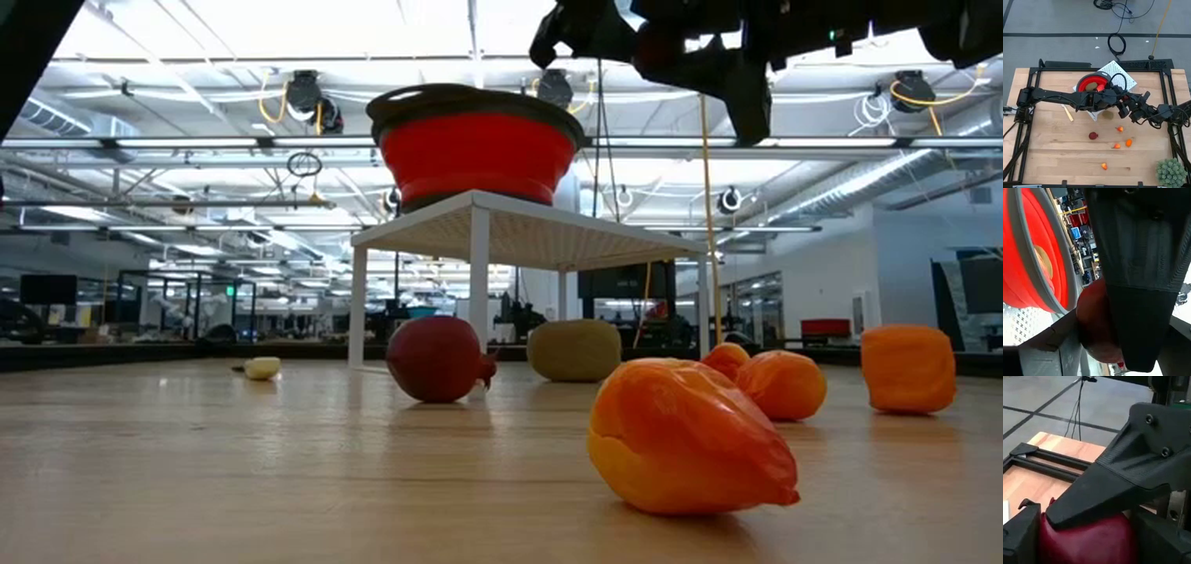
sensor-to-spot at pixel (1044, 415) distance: 258.1 cm.
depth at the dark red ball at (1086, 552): 7.6 cm.
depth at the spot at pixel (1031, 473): 52.4 cm.
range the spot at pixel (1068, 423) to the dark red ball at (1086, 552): 247.9 cm.
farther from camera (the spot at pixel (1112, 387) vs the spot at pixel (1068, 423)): The spot at pixel (1112, 387).
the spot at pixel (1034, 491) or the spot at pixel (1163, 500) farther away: The spot at pixel (1034, 491).
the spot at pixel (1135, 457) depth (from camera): 10.8 cm.
